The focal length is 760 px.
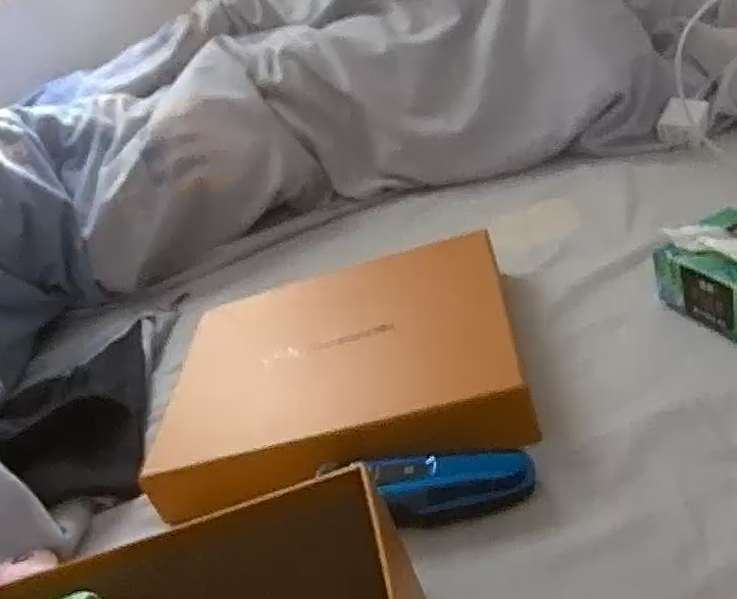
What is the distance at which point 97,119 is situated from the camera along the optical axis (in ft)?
3.310

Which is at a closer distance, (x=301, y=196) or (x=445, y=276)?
(x=445, y=276)

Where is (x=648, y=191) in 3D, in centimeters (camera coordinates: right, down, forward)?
(27.6, -11.3, 71.9)

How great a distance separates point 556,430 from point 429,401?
0.284 ft

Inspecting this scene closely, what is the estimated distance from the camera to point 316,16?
978 mm

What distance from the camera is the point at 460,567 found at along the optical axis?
41.7cm

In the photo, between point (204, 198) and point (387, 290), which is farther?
point (204, 198)

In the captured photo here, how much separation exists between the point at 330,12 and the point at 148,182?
329mm

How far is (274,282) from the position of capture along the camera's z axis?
834 mm

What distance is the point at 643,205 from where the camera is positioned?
2.288 ft

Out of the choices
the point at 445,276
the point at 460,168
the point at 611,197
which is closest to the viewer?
the point at 445,276

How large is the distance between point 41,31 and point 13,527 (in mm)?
1014

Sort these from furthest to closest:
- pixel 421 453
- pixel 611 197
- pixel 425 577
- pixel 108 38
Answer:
1. pixel 108 38
2. pixel 611 197
3. pixel 421 453
4. pixel 425 577

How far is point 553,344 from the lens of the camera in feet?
1.853

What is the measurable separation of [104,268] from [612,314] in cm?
61.0

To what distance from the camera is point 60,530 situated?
540 mm

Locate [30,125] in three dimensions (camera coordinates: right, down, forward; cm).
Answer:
(-45.3, -25.6, 97.2)

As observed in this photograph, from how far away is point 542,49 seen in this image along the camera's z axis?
81.9cm

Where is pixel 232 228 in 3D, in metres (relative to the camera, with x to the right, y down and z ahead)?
(-0.161, -0.087, 0.914)

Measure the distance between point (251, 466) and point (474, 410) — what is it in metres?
0.154

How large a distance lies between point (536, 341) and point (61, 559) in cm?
40.4

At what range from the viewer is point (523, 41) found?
830 millimetres

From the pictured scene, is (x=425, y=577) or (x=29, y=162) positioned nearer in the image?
(x=425, y=577)
